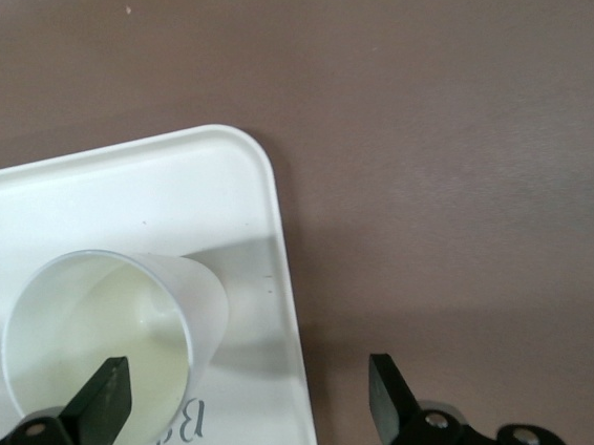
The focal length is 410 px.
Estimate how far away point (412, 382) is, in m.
0.211
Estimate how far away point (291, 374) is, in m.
0.219
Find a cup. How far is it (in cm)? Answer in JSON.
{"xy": [92, 306], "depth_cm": 20.4}
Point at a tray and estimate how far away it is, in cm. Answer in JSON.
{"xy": [191, 192], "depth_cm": 22.9}
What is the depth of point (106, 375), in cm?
13.3
